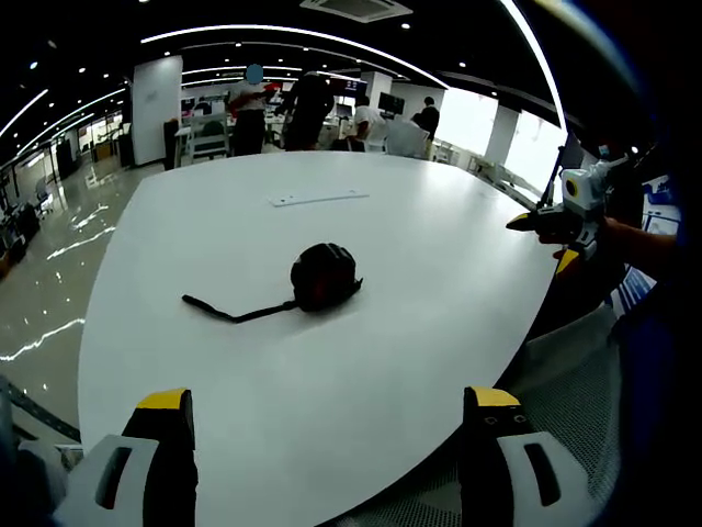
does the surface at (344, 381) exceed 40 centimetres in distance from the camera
no
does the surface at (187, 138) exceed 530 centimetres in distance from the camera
no
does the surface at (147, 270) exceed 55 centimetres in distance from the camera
no
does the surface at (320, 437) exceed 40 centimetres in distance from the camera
no
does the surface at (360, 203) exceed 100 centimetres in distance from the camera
no
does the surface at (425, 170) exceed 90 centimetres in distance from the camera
yes
